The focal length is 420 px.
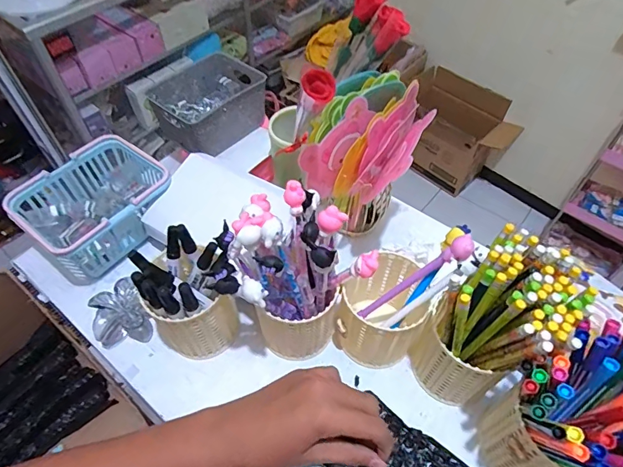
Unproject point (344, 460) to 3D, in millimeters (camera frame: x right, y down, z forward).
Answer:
(29, 198, 363)

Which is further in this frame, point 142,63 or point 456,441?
point 142,63

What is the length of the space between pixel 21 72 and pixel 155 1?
0.582 meters

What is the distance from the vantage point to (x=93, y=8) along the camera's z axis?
1.097 meters

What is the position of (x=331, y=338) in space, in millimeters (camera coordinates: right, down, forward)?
(22, 117, 462)

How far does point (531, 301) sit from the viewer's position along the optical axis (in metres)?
0.295

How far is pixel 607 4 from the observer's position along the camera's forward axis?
1.366 meters

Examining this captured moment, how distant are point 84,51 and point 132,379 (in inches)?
43.04

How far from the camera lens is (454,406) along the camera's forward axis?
0.421 meters

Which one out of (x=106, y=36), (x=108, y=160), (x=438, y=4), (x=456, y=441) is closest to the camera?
(x=456, y=441)

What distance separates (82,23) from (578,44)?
161.3 centimetres

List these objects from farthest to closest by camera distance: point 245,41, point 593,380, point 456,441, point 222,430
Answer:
point 245,41 → point 456,441 → point 222,430 → point 593,380

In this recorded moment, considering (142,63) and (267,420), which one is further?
(142,63)

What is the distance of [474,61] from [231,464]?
6.195 ft

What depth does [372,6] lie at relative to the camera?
42.7cm

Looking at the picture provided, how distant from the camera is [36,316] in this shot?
73.5 cm

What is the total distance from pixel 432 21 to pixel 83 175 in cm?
176.0

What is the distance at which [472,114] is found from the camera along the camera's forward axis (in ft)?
6.314

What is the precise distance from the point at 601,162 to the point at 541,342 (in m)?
1.482

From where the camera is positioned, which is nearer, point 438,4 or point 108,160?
point 108,160

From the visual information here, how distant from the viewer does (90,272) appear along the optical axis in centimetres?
49.1

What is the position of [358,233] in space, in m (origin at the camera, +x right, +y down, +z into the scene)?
(0.061, 0.000, 0.550)

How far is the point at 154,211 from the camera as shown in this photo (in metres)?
0.505
